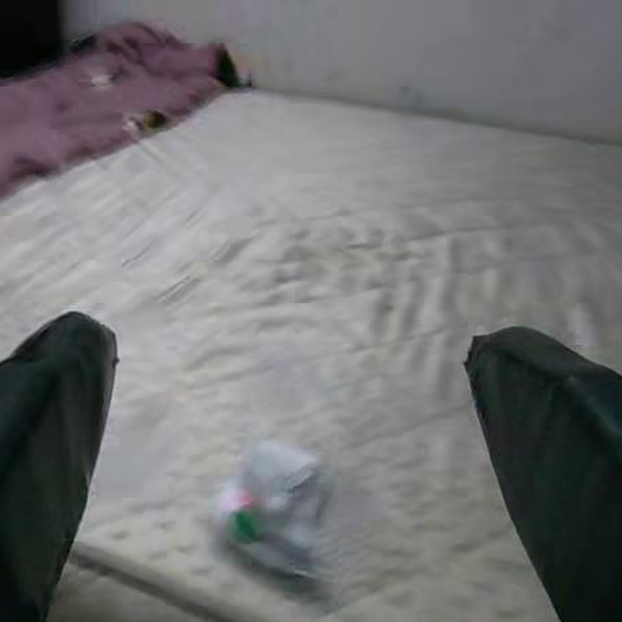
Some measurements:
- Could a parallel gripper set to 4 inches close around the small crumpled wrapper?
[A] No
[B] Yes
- [B]
